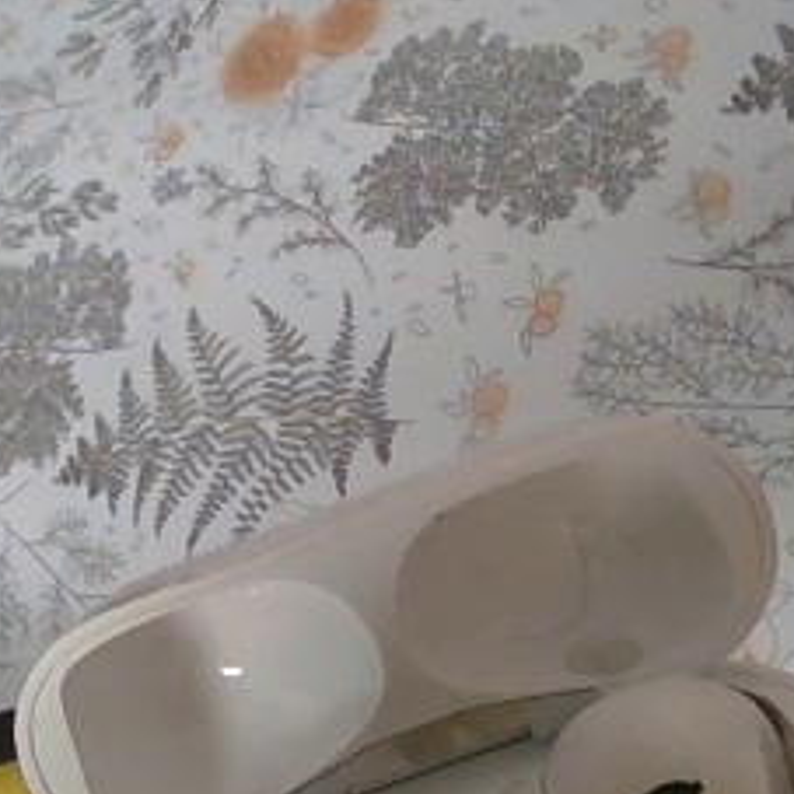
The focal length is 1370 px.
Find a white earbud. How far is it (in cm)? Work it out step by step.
Pixel: (655, 785)
Edges: (512, 788), (774, 788)
Span in the image = 774 - 512 = 262 px
True span ~ 1.9 cm
Distance from the camera = focal length * true span / span in the image = 1370 * 1.9 / 262 = 9.9 cm
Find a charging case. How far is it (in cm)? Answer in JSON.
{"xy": [362, 669], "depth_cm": 10.4}
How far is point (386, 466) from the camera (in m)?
0.463
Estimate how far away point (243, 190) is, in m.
0.547
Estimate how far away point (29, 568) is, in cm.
54.6
